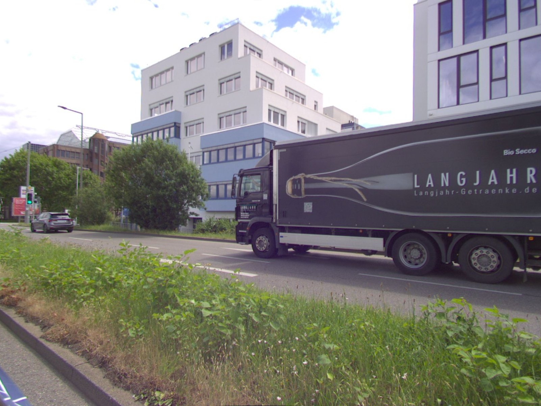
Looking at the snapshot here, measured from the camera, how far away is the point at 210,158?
35613mm

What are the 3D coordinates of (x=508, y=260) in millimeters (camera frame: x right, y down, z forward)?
(6172, 1439, 8966)

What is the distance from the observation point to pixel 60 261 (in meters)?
6.59

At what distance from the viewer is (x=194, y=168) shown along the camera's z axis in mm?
21556

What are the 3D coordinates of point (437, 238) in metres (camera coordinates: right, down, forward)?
(3.92, 0.80, 8.09)

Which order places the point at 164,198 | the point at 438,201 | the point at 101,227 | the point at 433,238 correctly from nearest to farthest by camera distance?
the point at 438,201, the point at 433,238, the point at 164,198, the point at 101,227

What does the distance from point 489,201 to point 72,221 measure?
2372 cm

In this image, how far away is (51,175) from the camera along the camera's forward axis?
6524cm

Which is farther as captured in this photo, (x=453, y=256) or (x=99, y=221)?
(x=99, y=221)

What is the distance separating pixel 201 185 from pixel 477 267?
59.6 ft

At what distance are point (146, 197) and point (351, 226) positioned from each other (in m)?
15.2

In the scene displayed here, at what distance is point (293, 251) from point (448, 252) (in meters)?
3.97

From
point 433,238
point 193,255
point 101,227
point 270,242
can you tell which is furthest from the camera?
point 101,227

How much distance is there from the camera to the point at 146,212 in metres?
20.3

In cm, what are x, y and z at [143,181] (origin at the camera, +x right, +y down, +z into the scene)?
(-774, -126, 2032)

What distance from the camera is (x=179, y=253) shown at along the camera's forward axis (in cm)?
1161

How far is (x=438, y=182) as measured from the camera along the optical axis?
731 centimetres

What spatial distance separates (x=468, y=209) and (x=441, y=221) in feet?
1.81

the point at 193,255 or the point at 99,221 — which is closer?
the point at 193,255

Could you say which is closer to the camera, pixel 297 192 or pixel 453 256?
pixel 453 256

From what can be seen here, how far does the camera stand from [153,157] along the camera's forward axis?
21.0 m

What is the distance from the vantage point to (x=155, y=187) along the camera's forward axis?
2052 cm

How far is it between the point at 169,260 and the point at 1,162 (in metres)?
79.4
